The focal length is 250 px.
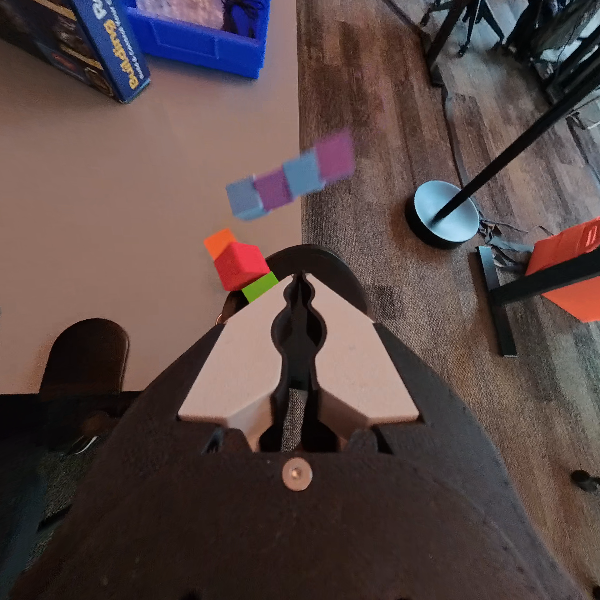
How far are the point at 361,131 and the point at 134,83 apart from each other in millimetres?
1460

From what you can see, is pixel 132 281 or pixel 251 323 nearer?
pixel 251 323

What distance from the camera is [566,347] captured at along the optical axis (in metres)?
1.240

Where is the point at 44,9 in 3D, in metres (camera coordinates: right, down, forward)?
(-0.252, -0.287, 0.249)

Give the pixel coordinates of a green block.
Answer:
(259,285)

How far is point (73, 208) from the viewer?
0.886 ft

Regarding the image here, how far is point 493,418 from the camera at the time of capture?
105.4cm

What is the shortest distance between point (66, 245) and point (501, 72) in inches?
120.18

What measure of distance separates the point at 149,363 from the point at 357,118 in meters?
1.763

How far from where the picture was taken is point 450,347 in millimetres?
1125

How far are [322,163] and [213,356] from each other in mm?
102

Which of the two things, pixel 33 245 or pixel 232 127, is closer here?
pixel 33 245

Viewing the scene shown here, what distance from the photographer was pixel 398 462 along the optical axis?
0.169 ft

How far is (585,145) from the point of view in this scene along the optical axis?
73.58 inches

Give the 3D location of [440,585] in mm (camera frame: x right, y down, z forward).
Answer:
(21, 42, 37)

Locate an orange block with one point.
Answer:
[219,242]

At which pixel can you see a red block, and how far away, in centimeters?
(242, 264), 12.9 centimeters

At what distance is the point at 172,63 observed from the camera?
36.5cm

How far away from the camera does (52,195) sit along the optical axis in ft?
0.885

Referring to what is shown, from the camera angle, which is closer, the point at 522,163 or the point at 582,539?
the point at 582,539
